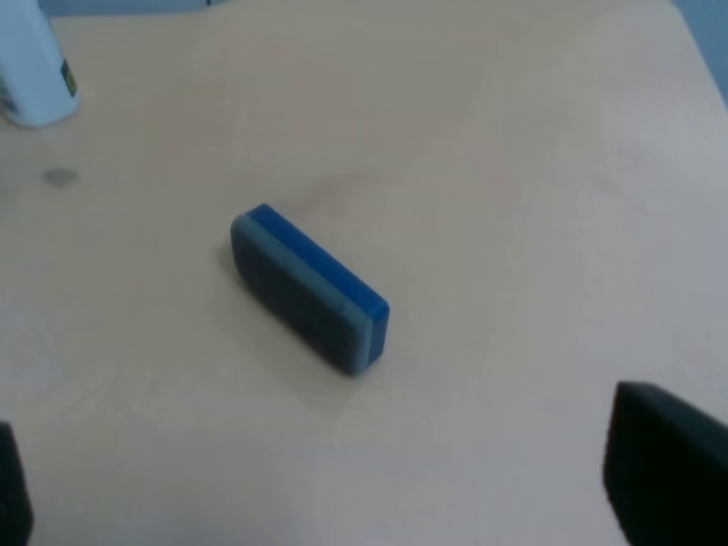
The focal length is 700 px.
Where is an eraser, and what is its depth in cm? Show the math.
Location: (309, 290)
Opposite edges: (232, 227), (382, 351)
Size in the image = sqrt((382 - 232)**2 + (351 - 227)**2) = 195 px
Actual size ~ 11.3 cm
Distance from the camera = focal length * actual size / size in the image = 700 * 11.3 / 195 = 40.6 cm
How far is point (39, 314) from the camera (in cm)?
42.6
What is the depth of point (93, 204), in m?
0.477
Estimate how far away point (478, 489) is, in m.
0.367
